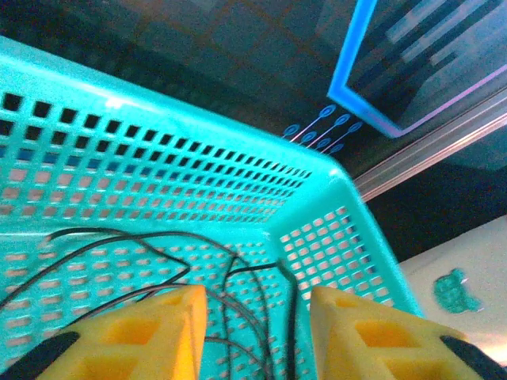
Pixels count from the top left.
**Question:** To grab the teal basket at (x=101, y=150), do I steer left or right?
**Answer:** left

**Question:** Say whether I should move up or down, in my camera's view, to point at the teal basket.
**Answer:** up

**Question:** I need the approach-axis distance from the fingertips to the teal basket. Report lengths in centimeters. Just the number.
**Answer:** 9.1

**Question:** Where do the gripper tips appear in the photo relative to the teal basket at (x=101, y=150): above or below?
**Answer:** below

